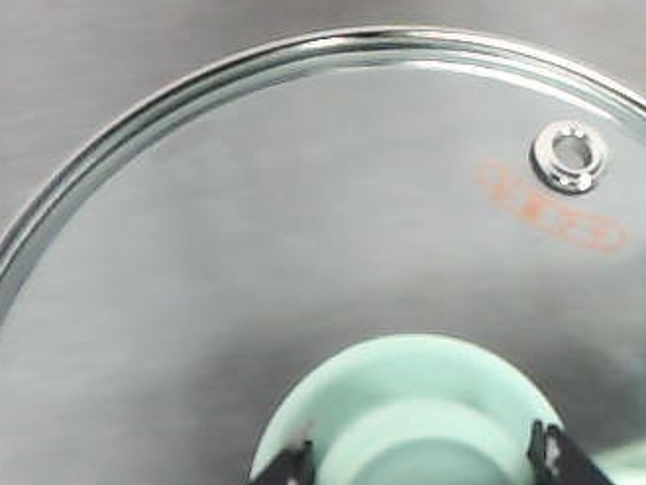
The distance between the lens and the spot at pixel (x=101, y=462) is 373 millimetres.
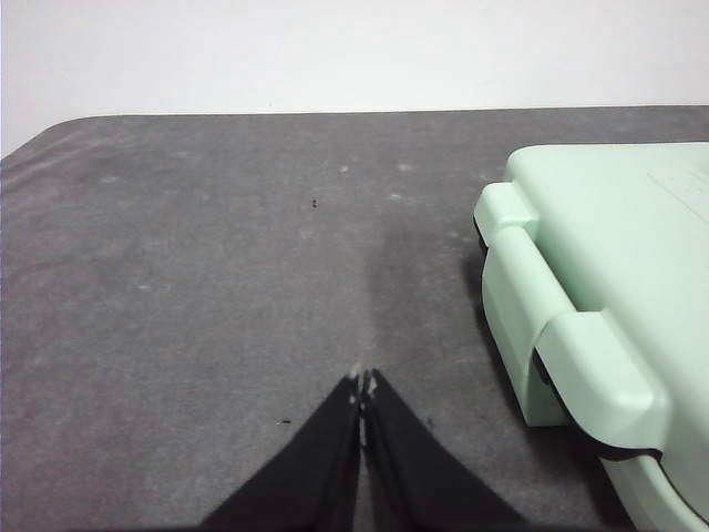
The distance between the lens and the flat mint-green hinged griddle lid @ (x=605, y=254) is 223 millimetres.
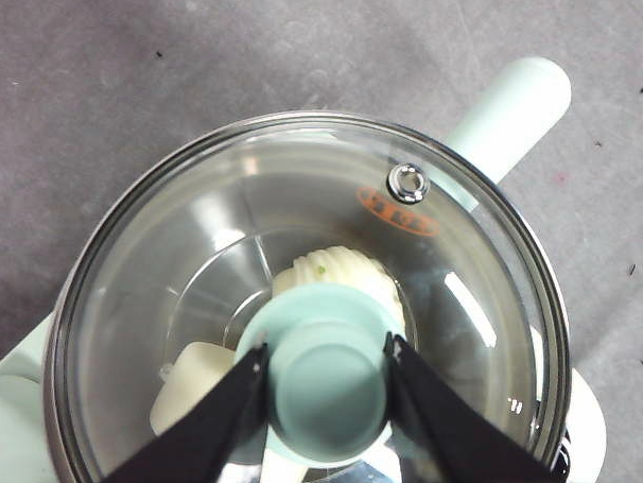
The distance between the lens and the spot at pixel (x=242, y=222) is 171 millimetres.
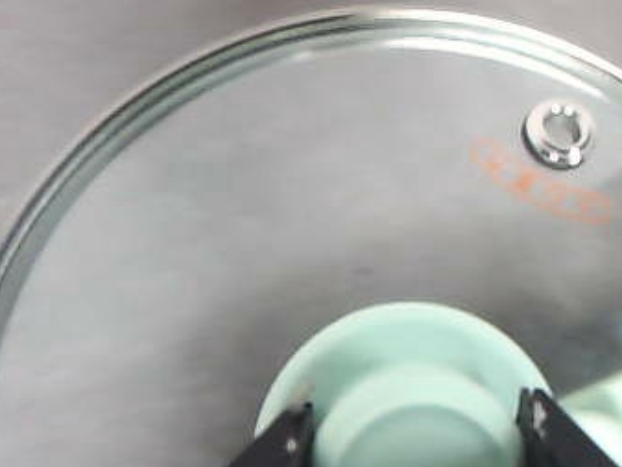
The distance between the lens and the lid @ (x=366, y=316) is 129 millimetres.
